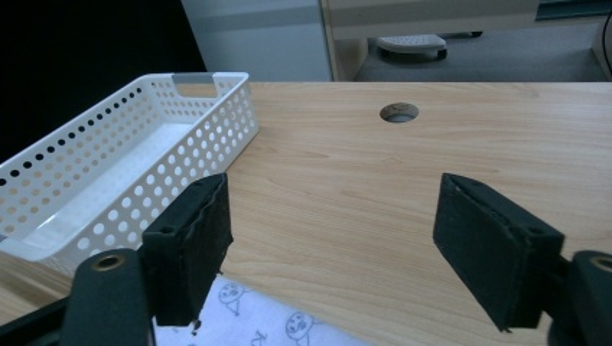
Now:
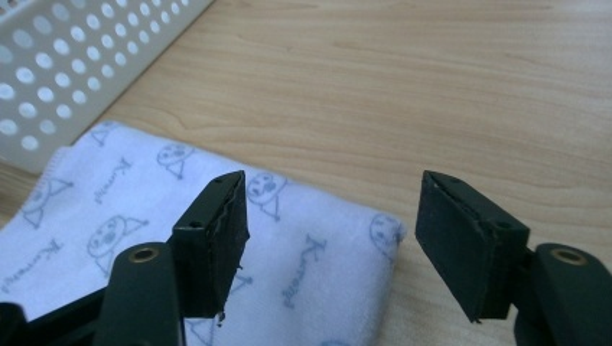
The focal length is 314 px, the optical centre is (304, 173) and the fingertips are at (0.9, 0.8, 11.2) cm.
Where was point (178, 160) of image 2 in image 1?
[234, 299]
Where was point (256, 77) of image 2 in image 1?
[283, 218]
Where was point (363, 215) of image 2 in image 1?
out of view
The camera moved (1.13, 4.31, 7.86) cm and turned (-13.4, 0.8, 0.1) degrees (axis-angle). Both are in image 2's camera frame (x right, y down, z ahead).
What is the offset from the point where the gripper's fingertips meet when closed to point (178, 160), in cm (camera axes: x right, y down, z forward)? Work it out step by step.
Same point in image 1: (234, 299)
Lens distortion: small
Corrected for the turn = (234, 299) rotated by (13.4, -0.8, -0.1) degrees = (234, 220)
Disparity in y = 220 − 160 = 60 px
Pixels from centre = 220 − 173 = 47 px
Depth = (focal length × move down − pixels from centre × move ahead) / disparity = (314 × 4.31 − 47 × 7.86) / 60 = (1353.34 − 369.42) / 60 = 983.92 / 60 = 16.4 cm
Right of the camera = (x − centre x) × depth / focal length = (178 − 304) × 16.4 / 314 = -6.6 cm
Down from the camera = (y − centre y) × depth / focal length = (160 − 173) × 16.4 / 314 = -0.7 cm
Offset = (right, down, depth) − fingertips = (-6.6, -0.7, 16.4) − (0.9, 0.8, 11.2) = (-7.5, -1.5, 5.2) cm
Would the fingertips close on that exact spot? no
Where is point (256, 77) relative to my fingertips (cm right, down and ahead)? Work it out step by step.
Same point in image 1: (283, 218)
Lens distortion: small
Corrected for the turn = (283, 218) rotated by (13.4, -0.8, -0.1) degrees = (279, 144)
Disparity in y = 144 − 77 = 67 px
Pixels from centre = 144 − 173 = -29 px
Depth = (focal length × move down − pixels from centre × move ahead) / disparity = (314 × 4.31 − (-29) × 7.86) / 67 = (1353.34 − (-227.94)) / 67 = 1581.28 / 67 = 23.6 cm
Right of the camera = (x − centre x) × depth / focal length = (256 − 304) × 23.6 / 314 = -3.6 cm
Down from the camera = (y − centre y) × depth / focal length = (77 − 173) × 23.6 / 314 = -7.2 cm
Offset = (right, down, depth) − fingertips = (-3.6, -7.2, 23.6) − (0.9, 0.8, 11.2) = (-4.5, -8.0, 12.4) cm
Would the fingertips close on that exact spot? no
